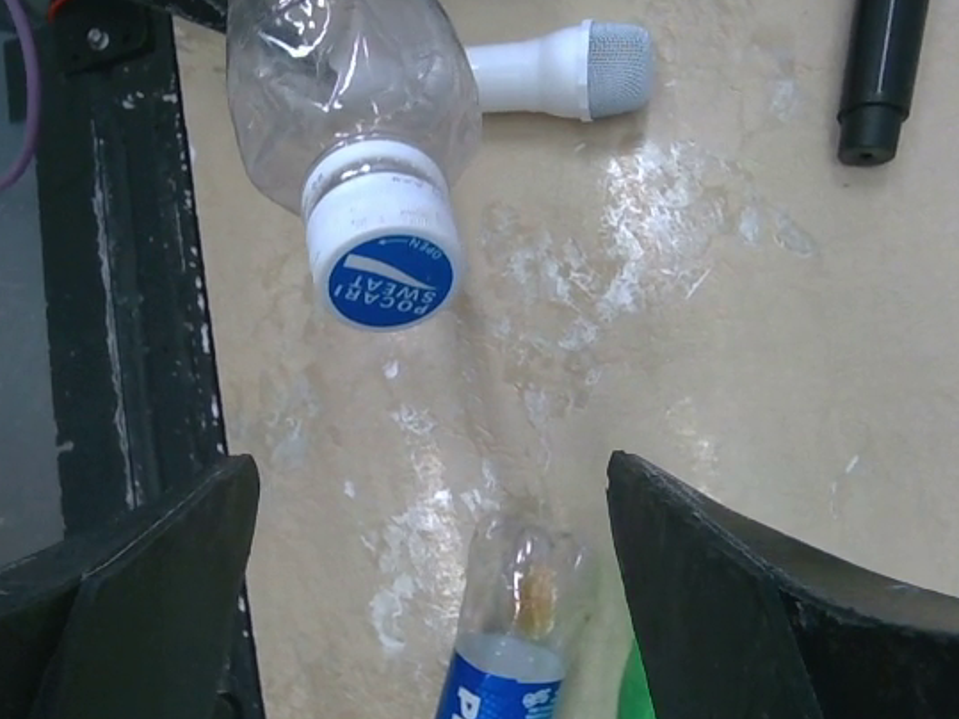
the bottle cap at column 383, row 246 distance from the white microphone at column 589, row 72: 0.267m.
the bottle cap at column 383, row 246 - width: 0.027m.
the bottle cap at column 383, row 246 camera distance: 0.127m.
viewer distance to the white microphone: 0.345m.
